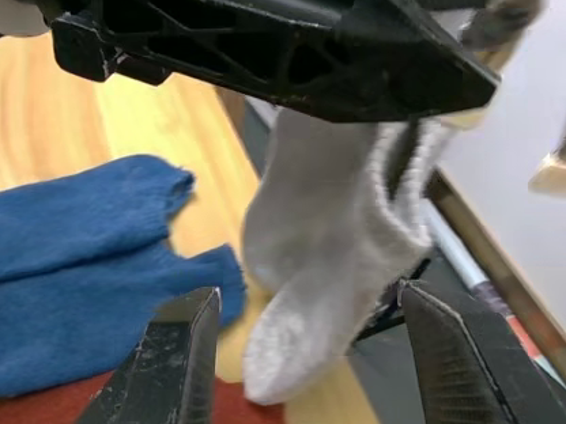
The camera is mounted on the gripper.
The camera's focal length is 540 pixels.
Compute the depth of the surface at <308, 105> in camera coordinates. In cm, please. Its depth is about 12.3 centimeters.
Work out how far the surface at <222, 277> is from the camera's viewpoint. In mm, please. The camera is 338 millimeters from the surface at <222, 277>.
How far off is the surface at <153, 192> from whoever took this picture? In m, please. I'd say 0.382 meters.
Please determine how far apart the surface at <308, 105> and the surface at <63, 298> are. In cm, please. Around 23.6 centimeters.
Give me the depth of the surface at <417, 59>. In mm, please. Around 111 millimeters.
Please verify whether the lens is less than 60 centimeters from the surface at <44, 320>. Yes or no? yes
